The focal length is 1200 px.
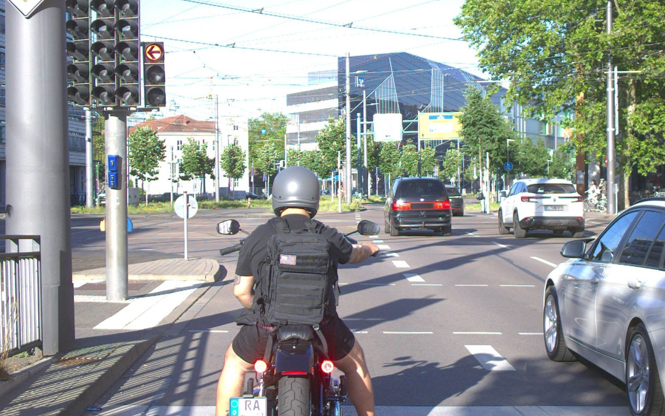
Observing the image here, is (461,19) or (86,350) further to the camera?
(461,19)

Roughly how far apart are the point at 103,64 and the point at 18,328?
723 centimetres

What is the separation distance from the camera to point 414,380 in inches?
370

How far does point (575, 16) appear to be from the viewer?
2429 inches

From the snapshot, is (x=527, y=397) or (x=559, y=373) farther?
(x=559, y=373)

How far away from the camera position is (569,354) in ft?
32.8

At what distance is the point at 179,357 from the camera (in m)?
10.5

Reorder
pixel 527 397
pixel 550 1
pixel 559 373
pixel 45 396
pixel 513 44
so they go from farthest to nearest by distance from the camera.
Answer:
1. pixel 513 44
2. pixel 550 1
3. pixel 559 373
4. pixel 527 397
5. pixel 45 396

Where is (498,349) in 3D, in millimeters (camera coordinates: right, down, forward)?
(1536, 1302, 11172)

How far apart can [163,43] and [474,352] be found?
617 cm

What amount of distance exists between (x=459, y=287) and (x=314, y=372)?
12339mm

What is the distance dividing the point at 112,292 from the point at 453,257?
976 centimetres

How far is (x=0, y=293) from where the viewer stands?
319 inches

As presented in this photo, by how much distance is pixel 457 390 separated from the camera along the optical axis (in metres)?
9.05

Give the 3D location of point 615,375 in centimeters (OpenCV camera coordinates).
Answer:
(201, 118, 854)

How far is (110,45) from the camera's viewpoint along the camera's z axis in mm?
14835

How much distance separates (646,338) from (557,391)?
5.15 ft

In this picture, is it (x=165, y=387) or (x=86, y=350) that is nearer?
(x=165, y=387)

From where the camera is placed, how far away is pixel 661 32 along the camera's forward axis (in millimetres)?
61040

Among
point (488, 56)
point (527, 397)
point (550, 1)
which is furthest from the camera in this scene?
point (488, 56)

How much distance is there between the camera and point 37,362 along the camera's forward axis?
9.38m

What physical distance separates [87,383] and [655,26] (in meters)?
58.9

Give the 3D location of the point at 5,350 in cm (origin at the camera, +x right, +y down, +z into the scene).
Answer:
(-221, 95, 813)
